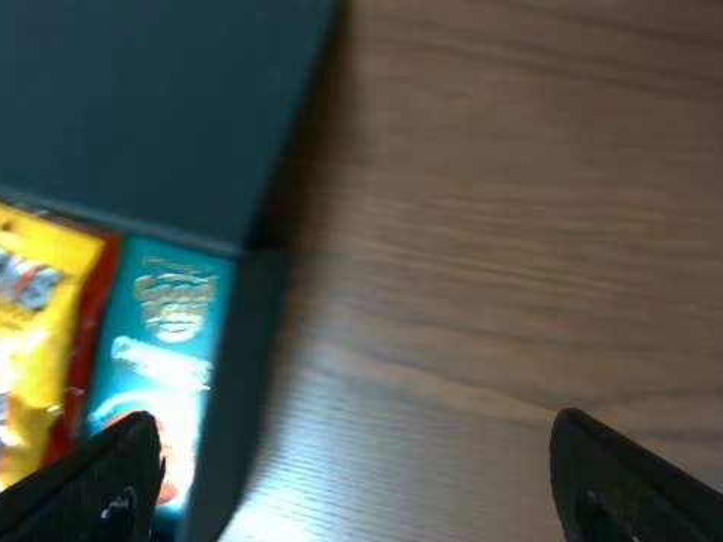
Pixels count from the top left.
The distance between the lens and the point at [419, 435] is 29 centimeters.
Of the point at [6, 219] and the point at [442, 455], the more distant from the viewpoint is the point at [442, 455].
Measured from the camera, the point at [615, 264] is 26 centimeters away.
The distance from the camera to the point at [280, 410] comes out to 30 centimeters.
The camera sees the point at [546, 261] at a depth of 27 centimeters.
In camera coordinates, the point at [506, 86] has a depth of 26 centimeters.
